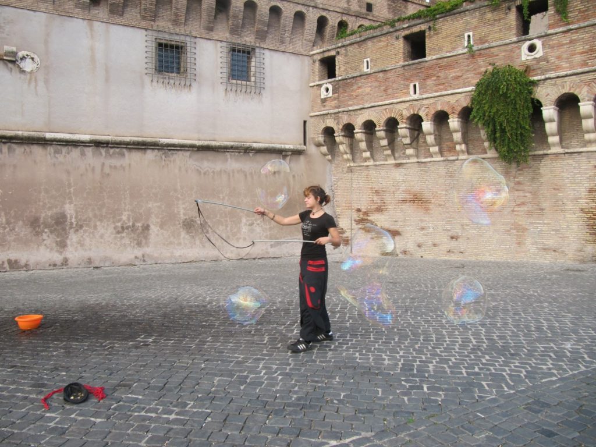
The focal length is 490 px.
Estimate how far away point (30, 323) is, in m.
6.172
